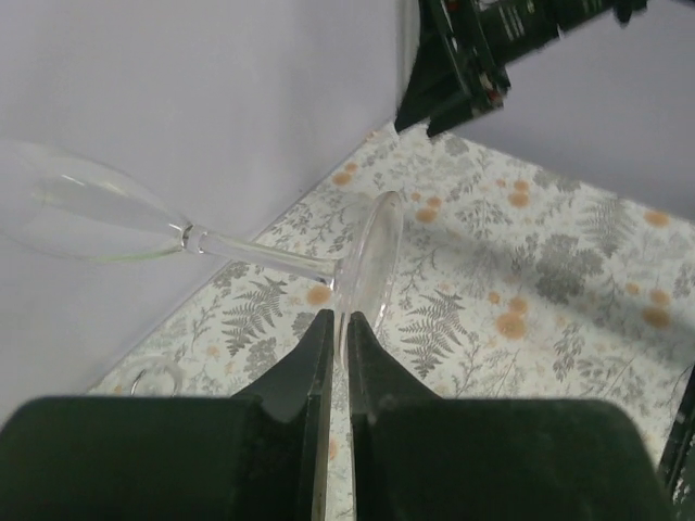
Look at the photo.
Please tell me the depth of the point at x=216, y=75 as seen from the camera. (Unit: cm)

59.5 cm

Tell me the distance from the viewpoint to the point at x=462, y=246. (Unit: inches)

30.0 in

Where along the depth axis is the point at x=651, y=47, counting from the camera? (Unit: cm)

65.5 cm

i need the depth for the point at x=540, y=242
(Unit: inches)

29.6 in

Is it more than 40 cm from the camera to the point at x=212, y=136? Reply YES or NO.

YES

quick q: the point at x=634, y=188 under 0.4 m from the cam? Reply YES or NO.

NO

